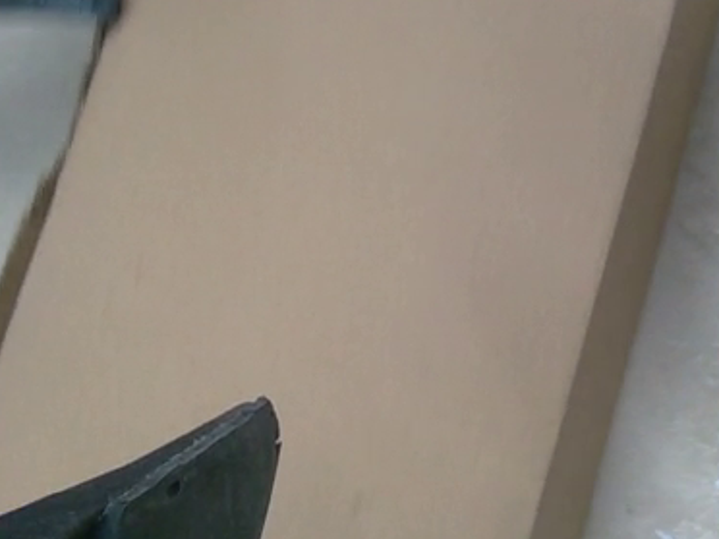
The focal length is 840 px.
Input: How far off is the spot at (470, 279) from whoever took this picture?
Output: The camera is separated from the spot at (470, 279) by 22.2cm.
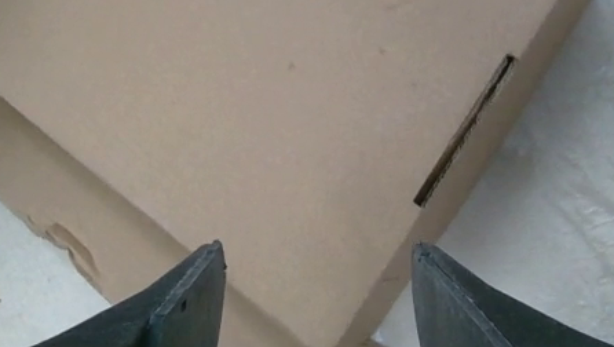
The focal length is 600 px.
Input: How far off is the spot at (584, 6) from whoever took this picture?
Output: The camera is separated from the spot at (584, 6) by 24.2cm.
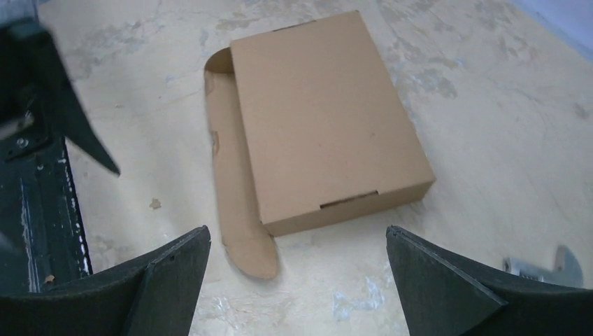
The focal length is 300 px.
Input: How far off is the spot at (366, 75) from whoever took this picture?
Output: The camera is separated from the spot at (366, 75) by 36.2cm.
